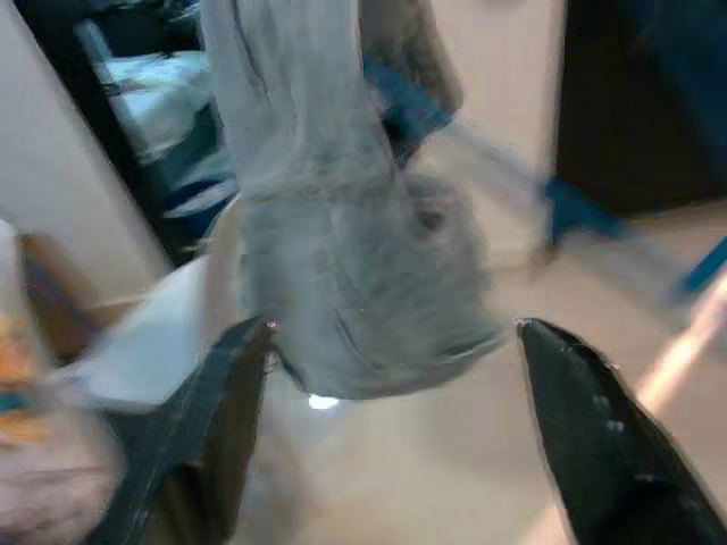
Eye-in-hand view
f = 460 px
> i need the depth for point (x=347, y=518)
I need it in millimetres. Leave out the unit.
855
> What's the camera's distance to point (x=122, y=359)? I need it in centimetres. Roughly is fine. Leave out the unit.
83
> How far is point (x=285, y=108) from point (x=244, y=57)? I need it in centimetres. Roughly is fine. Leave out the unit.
4
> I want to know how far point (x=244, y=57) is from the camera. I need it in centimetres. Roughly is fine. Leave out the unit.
25
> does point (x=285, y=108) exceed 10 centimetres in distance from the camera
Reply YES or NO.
YES
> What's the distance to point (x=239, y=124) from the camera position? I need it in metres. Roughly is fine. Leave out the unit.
0.27
